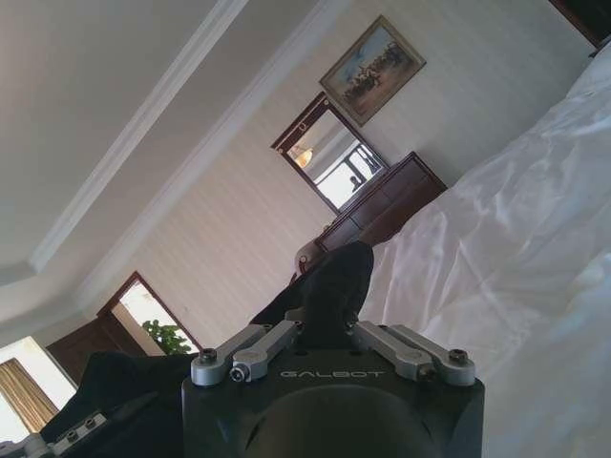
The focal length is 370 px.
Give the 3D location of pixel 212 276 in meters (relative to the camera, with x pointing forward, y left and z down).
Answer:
(4.248, 0.999, 0.498)

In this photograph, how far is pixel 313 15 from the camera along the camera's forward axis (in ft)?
11.298

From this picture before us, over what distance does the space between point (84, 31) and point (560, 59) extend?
3.480 metres

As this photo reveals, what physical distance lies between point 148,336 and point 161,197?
6.224 ft

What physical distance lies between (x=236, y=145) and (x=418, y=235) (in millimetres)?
3055

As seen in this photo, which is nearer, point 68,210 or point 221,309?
point 68,210

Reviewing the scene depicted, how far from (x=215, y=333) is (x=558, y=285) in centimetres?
431.2

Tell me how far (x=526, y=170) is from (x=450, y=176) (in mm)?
2677

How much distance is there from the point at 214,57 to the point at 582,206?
2942 millimetres

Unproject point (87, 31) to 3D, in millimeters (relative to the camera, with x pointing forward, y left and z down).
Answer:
(2113, 1213, -1143)

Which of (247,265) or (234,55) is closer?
(234,55)

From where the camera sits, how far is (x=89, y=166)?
3083 millimetres

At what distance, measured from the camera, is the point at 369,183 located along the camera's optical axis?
3595 mm

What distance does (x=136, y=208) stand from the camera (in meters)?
4.023

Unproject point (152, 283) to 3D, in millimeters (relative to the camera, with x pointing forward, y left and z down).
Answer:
(4482, 1778, 619)

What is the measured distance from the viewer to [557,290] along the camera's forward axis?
15.25 inches

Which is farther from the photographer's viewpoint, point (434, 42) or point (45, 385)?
point (45, 385)

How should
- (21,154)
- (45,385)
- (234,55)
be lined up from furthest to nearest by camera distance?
(45,385)
(234,55)
(21,154)

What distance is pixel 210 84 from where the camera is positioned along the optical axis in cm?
318.2

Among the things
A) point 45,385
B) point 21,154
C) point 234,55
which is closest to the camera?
point 21,154

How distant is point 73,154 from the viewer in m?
2.825

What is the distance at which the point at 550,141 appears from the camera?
997mm

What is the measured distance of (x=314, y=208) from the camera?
3804mm
